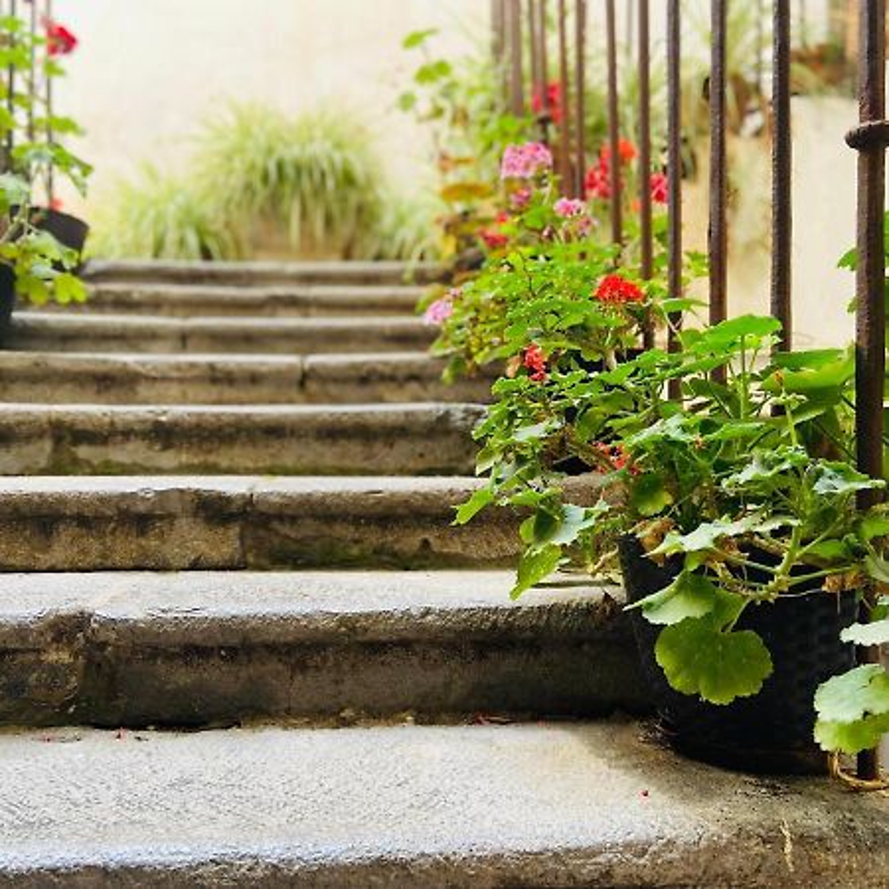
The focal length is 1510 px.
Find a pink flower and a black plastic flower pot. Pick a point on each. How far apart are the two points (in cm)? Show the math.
Pink flower: at (526, 161), depth ≈ 260.5 cm
Black plastic flower pot: at (779, 696), depth ≈ 171.5 cm
Difference in the image plane ≈ 81.1 cm
Depth difference = 260.5 − 171.5 = 89.0 cm
Distance = √(difference in the image plane² + depth difference²) = √(81.1² + 89.0²) = 120.4 cm
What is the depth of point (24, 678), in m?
1.880
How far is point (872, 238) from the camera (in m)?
1.736
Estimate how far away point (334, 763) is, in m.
1.783
